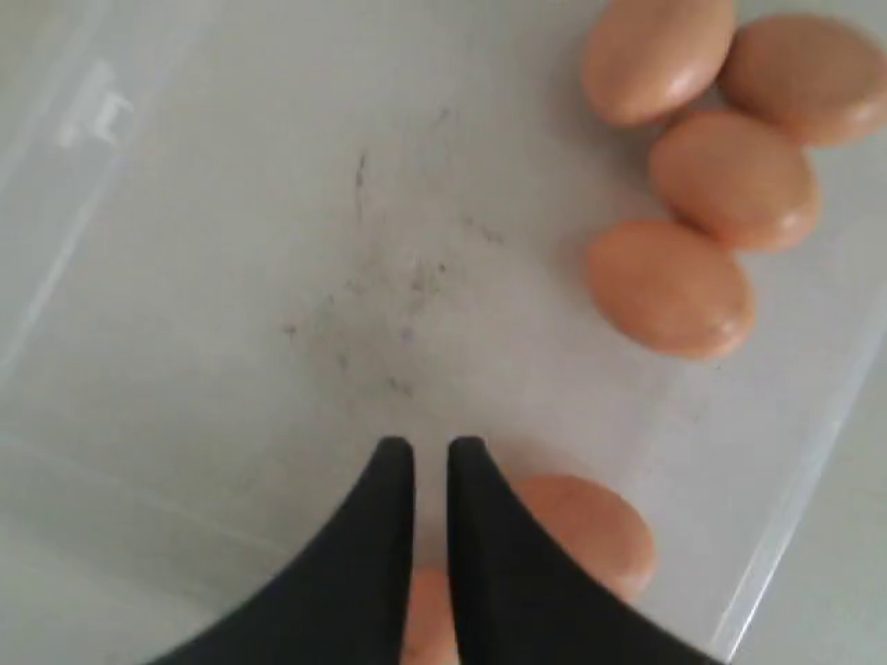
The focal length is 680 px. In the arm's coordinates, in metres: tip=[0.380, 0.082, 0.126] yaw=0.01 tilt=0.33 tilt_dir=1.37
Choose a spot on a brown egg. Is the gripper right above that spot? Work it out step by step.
Brown egg: pixel (667, 284)
Spot straight below the gripper: (408, 380)
Offset right in the image ≈ 0.078 m
Offset up in the image ≈ 0.036 m
Image right, in the arm's axes = (cos(yaw), sin(yaw)) = (cos(0.01), sin(0.01)) = (1.000, 0.010)
Image up, in the arm's axes = (-sin(yaw), cos(yaw)) = (-0.010, 1.000)
Move = offset right · image right + offset up · image up = 0.078 · (1.000, 0.010) + 0.036 · (-0.010, 1.000) = (0.078, 0.037) m
Goal = tip + move = (0.380, 0.082) + (0.078, 0.037) = (0.458, 0.119) m
Distance to move = √(0.078² + 0.037²) = 0.086 m
Lined up (within 0.02 m)? 0.086 ≥ 0.02, so no
